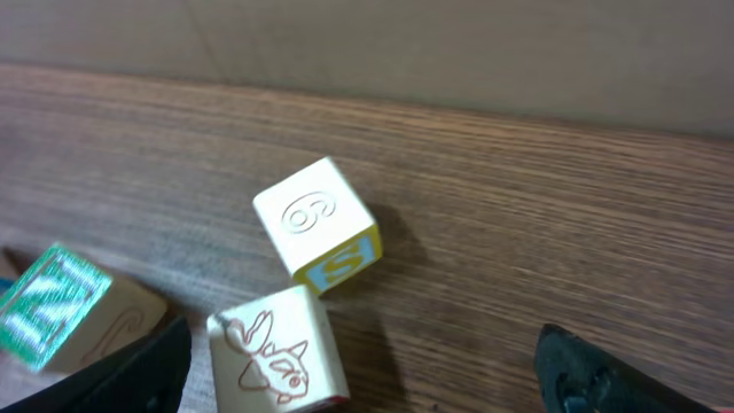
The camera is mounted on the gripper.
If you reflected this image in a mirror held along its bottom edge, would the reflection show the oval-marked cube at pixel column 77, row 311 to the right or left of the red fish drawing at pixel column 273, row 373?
left
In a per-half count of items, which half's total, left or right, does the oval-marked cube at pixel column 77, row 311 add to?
left
